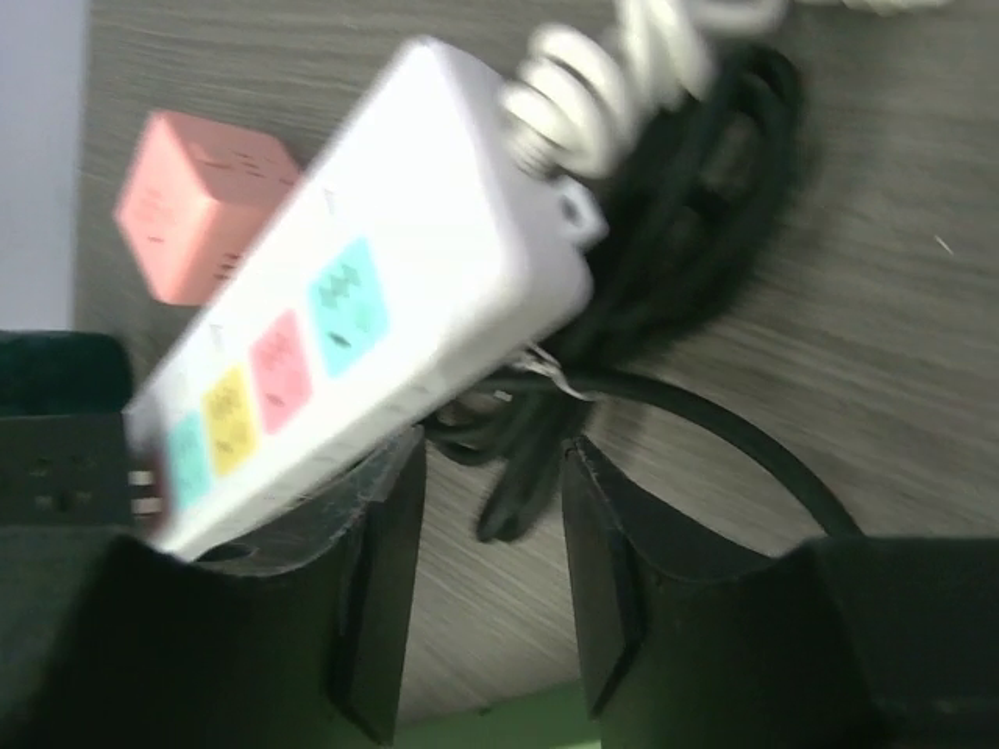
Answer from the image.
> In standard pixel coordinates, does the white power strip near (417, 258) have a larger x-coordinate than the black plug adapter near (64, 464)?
Yes.
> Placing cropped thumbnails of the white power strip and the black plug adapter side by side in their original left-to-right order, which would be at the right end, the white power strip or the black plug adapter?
The white power strip.
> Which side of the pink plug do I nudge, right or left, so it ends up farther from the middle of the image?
Right.
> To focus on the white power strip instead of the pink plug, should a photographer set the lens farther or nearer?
Nearer.
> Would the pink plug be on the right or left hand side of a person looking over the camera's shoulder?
Left.
